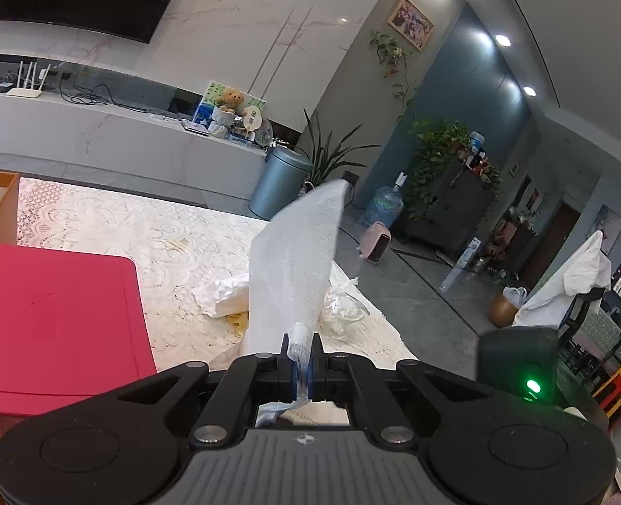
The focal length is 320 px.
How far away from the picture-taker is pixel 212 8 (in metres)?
1.31

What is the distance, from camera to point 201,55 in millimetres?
1464

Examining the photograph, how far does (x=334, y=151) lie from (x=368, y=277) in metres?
0.88

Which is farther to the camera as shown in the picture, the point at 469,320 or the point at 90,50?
the point at 469,320

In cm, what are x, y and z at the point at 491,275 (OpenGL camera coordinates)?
(273.9, -32.7, -422.6)

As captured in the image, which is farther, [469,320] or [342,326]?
[469,320]

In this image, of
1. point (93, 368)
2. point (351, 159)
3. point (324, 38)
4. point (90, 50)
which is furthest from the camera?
point (351, 159)

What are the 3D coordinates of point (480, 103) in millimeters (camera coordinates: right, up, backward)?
(1749, 1550, -2661)

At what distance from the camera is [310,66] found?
1805 mm

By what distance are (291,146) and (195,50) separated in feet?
3.07

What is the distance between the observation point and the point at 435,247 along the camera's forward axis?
335.7 centimetres

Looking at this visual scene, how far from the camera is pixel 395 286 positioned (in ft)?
6.21

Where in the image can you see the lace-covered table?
(133, 233)

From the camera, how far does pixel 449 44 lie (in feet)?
6.91

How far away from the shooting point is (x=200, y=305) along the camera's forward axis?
36.2 cm

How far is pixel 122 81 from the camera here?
1.34 m

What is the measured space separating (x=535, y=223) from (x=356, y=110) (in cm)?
419.2

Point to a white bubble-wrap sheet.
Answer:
[293,275]

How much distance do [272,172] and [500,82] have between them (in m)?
2.82
